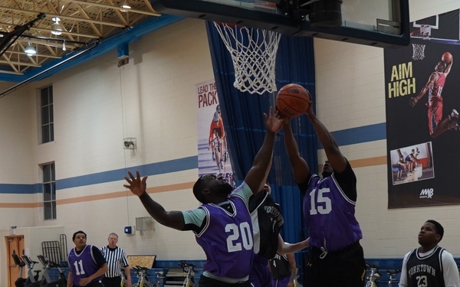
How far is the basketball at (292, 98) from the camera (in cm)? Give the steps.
Edges: (275, 100), (310, 100)
True size ≈ 26.6 cm
Size in pixels = 310 - 275 = 35 px
Focal length ≈ 670 px
Depth = focal length * true size / size in pixels = 670 * 26.6 / 35 = 509.2 cm
